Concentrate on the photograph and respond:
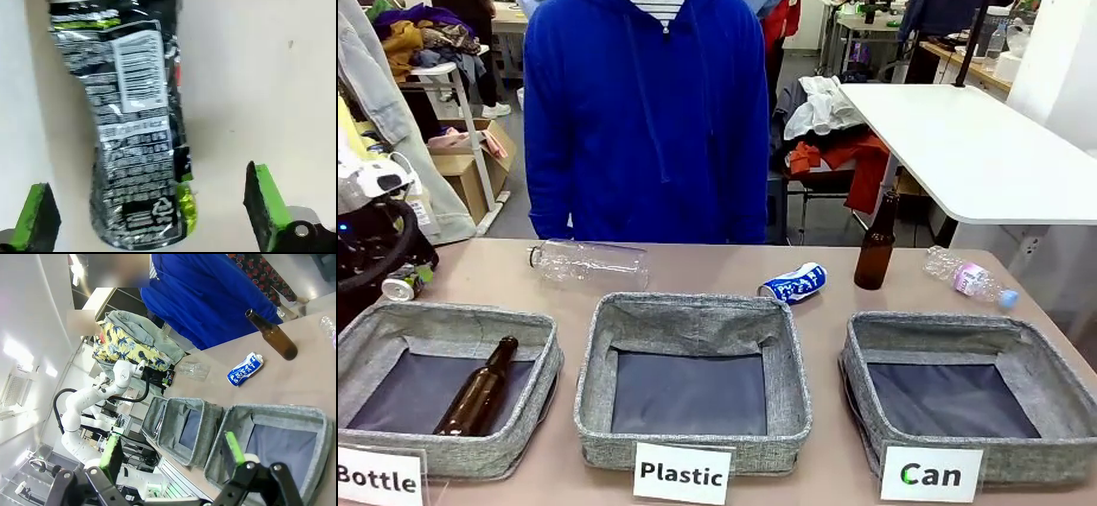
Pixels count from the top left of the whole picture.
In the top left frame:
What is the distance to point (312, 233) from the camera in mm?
97

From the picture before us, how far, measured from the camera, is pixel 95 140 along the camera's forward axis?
6.88 inches

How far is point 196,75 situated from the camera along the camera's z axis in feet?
0.560

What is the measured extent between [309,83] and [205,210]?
0.095 m

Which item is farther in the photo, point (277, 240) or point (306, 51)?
point (306, 51)

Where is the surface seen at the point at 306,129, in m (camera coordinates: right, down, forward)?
(0.082, 0.004, 0.196)

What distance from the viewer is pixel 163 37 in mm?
112

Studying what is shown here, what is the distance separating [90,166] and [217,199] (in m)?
0.078

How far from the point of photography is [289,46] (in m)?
0.173

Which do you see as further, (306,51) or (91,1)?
(306,51)

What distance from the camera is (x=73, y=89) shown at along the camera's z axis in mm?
163

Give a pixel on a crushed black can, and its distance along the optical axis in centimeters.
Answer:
(132, 115), 12.6 centimeters

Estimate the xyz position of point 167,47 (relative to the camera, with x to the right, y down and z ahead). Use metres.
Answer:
(0.000, -0.026, 0.115)

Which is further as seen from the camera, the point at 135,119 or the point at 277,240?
the point at 135,119

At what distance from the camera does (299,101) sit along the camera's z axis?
18.7 cm

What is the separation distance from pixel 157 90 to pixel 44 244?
68mm

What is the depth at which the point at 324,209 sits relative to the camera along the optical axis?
225 millimetres

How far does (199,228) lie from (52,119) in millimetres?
111
